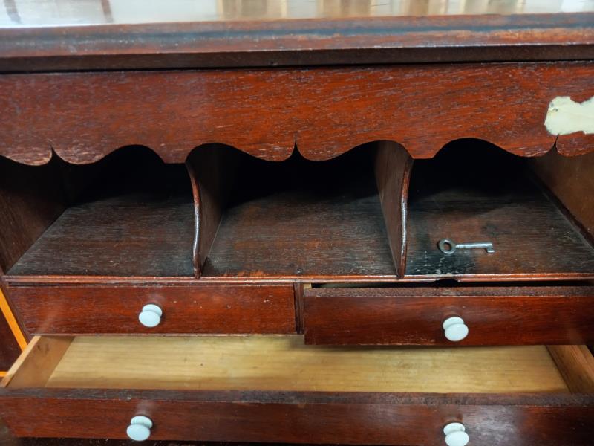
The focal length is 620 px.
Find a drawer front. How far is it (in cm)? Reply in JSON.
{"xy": [169, 302], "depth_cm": 60.0}
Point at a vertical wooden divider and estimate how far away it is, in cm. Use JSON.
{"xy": [394, 196], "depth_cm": 56.9}
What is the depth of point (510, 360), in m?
0.659
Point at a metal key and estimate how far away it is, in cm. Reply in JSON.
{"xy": [463, 246], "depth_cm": 59.3}
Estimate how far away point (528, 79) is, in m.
0.476
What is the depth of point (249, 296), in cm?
59.3
